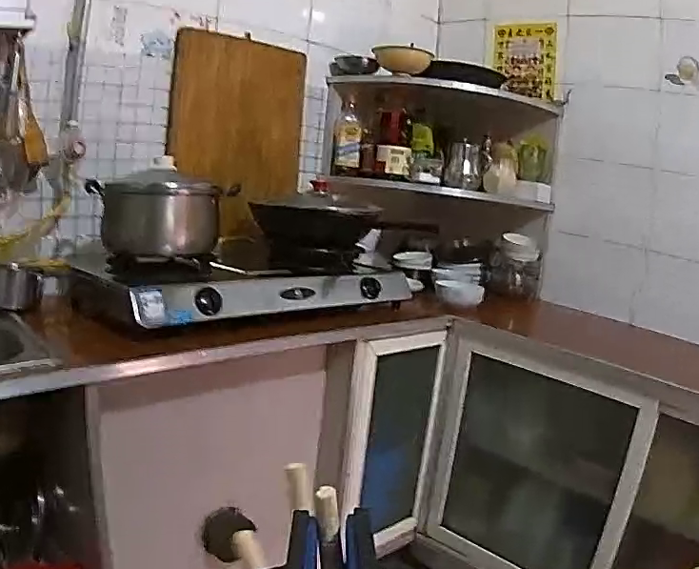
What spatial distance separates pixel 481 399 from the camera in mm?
1417

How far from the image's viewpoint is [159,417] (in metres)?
0.957

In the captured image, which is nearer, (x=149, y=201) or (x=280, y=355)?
(x=149, y=201)

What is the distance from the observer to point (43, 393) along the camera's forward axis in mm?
884

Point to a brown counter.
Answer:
(663, 349)

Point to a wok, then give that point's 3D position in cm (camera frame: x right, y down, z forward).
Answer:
(320,220), at (-6.4, -14.4, 132.1)

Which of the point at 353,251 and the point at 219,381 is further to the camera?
the point at 353,251

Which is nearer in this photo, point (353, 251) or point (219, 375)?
point (219, 375)

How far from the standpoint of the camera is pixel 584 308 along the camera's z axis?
69.77 inches

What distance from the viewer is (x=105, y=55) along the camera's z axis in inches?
50.29

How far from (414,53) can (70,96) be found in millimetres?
957

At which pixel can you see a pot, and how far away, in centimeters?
[158, 215], 106.2 centimeters

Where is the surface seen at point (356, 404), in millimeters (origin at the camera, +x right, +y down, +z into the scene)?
(16, 258, 1258)

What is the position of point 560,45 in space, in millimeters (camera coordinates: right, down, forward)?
(698, -823, 1778)

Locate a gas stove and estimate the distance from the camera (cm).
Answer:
(244, 287), 108.0 cm

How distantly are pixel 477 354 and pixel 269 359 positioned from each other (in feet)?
1.767

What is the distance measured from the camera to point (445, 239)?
2086 mm

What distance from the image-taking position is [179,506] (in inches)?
40.34

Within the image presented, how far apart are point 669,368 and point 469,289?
23.63 inches

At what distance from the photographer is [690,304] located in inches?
60.06

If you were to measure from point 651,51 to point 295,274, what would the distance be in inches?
51.83
